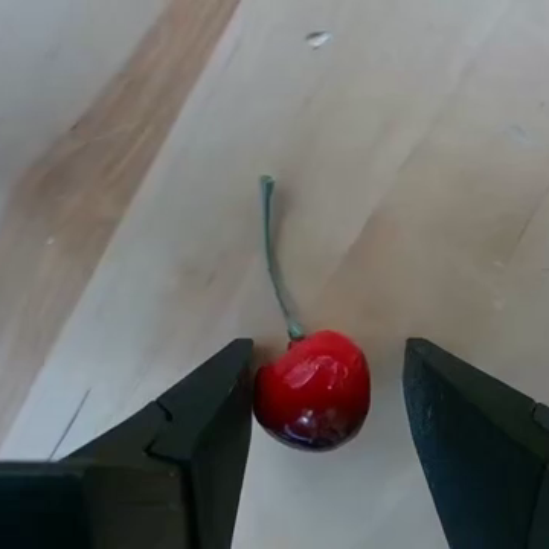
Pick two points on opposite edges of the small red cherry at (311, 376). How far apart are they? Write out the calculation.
True size ≈ 2.4 cm
Edges: (311, 334), (311, 450)
Apparent size = 450 - 334 = 116 px
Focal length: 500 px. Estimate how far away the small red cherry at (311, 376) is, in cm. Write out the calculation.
Depth = focal length · true size / apparent size = 500 · 2.4 / 116 = 10.3 cm
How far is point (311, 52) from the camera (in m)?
0.097
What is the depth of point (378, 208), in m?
0.105
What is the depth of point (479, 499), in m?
0.073
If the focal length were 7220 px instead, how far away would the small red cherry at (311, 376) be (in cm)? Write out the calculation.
Depth = focal length · true size / apparent size = 7220 · 2.4 / 116 = 149.4 cm
